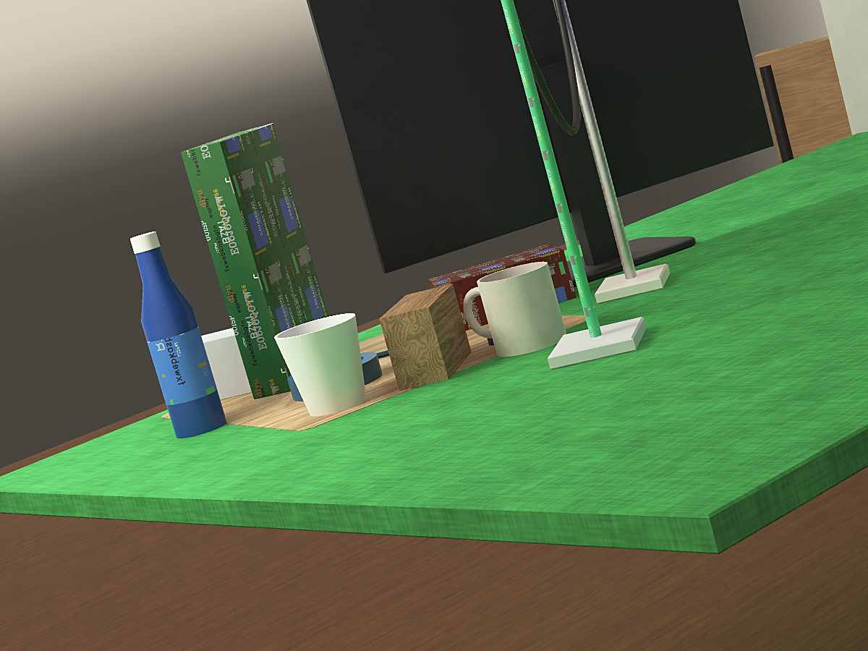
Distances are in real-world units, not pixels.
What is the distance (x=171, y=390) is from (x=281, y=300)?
0.706 feet

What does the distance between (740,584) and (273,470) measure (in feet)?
5.69

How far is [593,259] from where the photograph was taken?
2473mm

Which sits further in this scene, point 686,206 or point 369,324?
point 369,324

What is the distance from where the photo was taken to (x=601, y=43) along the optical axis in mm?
2496

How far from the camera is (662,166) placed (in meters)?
2.54

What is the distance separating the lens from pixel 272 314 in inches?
86.87

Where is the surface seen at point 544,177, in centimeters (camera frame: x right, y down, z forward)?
(14.6, -19.6, 247.0)

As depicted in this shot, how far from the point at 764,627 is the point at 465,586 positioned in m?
0.84

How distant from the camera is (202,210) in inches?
86.28

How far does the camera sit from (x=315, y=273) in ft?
7.80

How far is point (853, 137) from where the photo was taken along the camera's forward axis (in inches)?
125.63

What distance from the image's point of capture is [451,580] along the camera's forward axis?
3.87m

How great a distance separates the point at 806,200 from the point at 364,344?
0.67m

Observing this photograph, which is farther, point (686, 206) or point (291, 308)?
point (686, 206)

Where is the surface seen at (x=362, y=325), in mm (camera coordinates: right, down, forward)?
(-298, 2, 7800)

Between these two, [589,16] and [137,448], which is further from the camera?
[589,16]
